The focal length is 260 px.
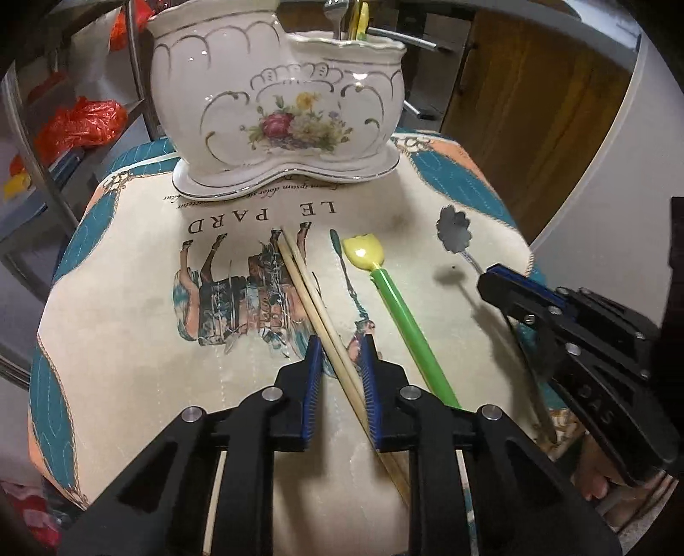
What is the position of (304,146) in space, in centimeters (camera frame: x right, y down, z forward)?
(-2.3, -9.0, 16.0)

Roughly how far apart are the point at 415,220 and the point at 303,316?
4.42 inches

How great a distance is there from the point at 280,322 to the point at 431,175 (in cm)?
19.4

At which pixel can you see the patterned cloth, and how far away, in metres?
(128, 342), 0.117 metres

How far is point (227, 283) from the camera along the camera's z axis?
0.482 feet

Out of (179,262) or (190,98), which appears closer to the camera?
(190,98)

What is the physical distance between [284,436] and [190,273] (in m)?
0.127

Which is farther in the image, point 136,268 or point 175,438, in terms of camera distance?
point 136,268

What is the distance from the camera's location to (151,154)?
0.201 meters

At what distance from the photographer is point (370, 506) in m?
0.089

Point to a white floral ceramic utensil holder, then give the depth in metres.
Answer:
(278,107), 0.127 metres

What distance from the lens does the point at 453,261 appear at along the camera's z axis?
0.172 m

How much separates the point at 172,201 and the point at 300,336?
16.0 centimetres

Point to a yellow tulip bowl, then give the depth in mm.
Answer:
[393, 299], 148 mm

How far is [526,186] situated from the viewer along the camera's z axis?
37.1cm

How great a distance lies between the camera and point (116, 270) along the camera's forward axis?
0.142 metres

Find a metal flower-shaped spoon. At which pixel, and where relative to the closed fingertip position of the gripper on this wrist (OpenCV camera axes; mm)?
(453,224), offset (67, -67, 11)

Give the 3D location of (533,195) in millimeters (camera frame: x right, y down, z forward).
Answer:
(349, -152, 361)

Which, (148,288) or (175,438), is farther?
(148,288)

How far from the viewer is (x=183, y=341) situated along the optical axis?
0.125 metres

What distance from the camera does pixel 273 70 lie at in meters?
0.108
